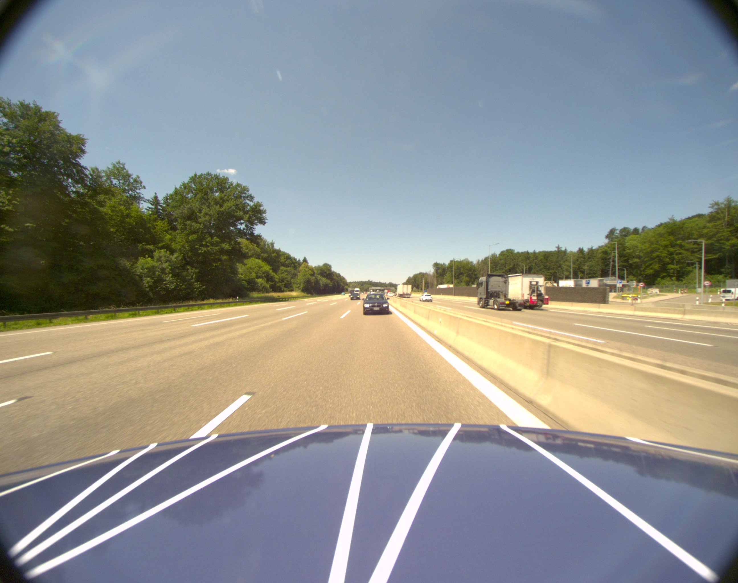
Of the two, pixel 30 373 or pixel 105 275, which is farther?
pixel 105 275

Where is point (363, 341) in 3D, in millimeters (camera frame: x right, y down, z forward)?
(-233, 1582, 8710)

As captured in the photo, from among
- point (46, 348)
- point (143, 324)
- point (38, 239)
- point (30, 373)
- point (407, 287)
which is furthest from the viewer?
point (407, 287)

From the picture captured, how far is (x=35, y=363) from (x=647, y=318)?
1333 inches

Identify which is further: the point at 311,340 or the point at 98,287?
the point at 98,287

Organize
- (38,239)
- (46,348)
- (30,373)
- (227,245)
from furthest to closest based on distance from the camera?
(227,245)
(38,239)
(46,348)
(30,373)

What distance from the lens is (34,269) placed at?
957 inches

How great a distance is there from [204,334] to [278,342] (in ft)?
15.5

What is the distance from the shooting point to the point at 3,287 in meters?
22.0

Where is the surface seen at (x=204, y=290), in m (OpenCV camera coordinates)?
(-32.04, -0.81, 49.85)

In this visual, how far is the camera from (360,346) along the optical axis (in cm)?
797

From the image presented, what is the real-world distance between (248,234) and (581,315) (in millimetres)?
54905

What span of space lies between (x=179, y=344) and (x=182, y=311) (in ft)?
73.2

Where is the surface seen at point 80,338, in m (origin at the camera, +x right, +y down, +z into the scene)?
(-12.44, 1.88, 11.13)

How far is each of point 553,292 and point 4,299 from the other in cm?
5084

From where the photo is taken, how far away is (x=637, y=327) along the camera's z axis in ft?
48.1

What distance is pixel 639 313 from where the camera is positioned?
2224 cm

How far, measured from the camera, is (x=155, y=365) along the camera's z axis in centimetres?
639

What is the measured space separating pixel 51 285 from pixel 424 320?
36.0 m

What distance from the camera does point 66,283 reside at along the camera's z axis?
26572 mm

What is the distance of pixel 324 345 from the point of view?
8.27 meters

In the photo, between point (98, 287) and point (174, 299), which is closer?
point (98, 287)

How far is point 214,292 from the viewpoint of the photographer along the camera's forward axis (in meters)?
48.4
